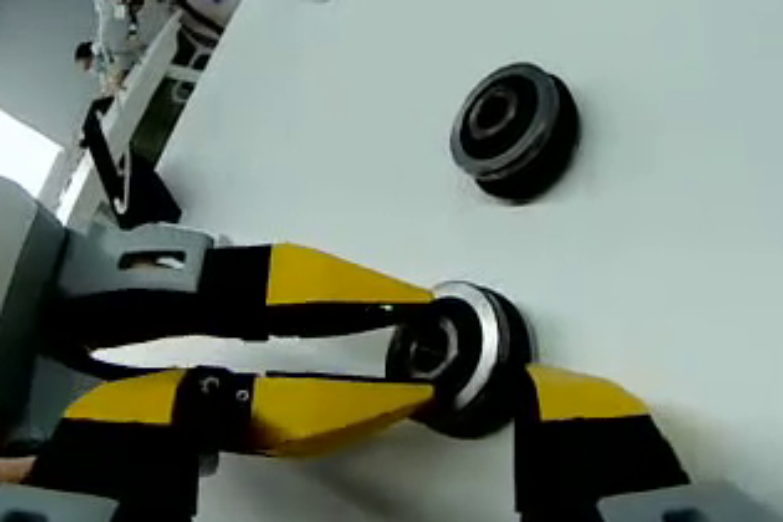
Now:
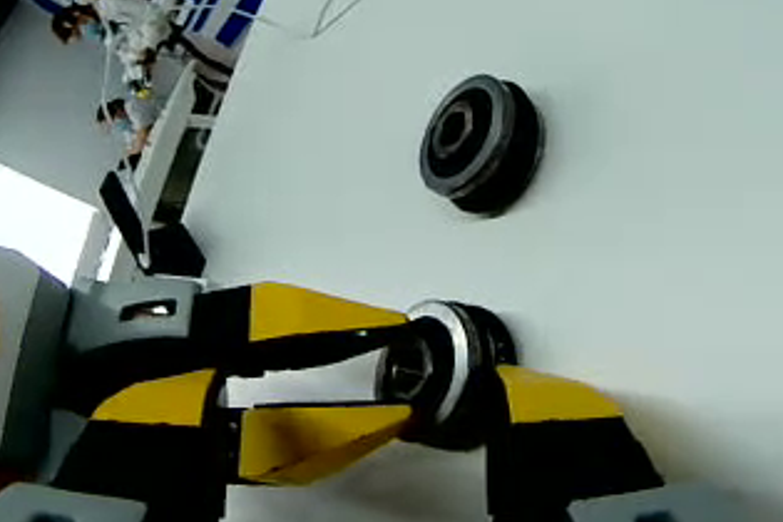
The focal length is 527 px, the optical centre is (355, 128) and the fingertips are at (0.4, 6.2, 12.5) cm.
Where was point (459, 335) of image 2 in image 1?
[489, 320]
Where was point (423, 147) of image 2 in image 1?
[456, 126]
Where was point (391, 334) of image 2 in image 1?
[415, 311]
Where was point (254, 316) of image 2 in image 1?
[273, 278]
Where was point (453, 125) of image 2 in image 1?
[492, 108]
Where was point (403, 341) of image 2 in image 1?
[427, 320]
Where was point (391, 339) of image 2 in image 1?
[413, 316]
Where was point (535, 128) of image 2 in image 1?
[575, 123]
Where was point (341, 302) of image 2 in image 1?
[368, 272]
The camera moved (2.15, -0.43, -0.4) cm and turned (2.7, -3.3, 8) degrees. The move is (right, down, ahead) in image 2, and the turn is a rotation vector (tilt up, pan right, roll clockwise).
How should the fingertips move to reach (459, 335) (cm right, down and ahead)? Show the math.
Same point in image 1: (489, 320)
Lens distortion: significant, but it mostly cancels in the depth
Corrected for the turn = (489, 320) rotated by (-2.7, 3.3, -8) degrees = (553, 329)
Shift in x = 553 - 459 = 94 px
Pixels from centre = 553 - 355 = 198 px
Depth = (focal length * move right - pixels from centre * move ahead) / shift = (527 * 2.15 - 198 * (-0.4)) / 94 = (1133.05 - (-79.2)) / 94 = 1212.25 / 94 = 12.9 cm
Right of the camera: about 2.7 cm
Down from the camera: about 5.4 cm
Offset = (right, down, depth) - fingertips = (2.7, 5.4, 12.9) - (0.4, 6.2, 12.5) = (2.3, -0.8, 0.4) cm
Would closing now pinch that exact spot? maybe
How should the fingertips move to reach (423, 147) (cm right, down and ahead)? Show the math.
Same point in image 1: (456, 126)
Lens distortion: small
Corrected for the turn = (456, 126) rotated by (-2.7, 3.3, -8) degrees = (488, 135)
Shift in x = 488 - 423 = 65 px
Pixels from centre = 488 - 355 = 133 px
Depth = (focal length * move right - pixels from centre * move ahead) / shift = (527 * 2.15 - 133 * (-0.4)) / 65 = (1133.05 - (-53.2)) / 65 = 1186.25 / 65 = 18.2 cm
Right of the camera = (x - centre x) * depth / focal length = (423 - 355) * 18.2 / 527 = 2.3 cm
Down from the camera = (y - centre y) * depth / focal length = (147 - 128) * 18.2 / 527 = 0.7 cm
Offset = (right, down, depth) - fingertips = (2.3, 0.7, 18.2) - (0.4, 6.2, 12.5) = (1.9, -5.5, 5.7) cm
Would closing now pinch that exact spot? no
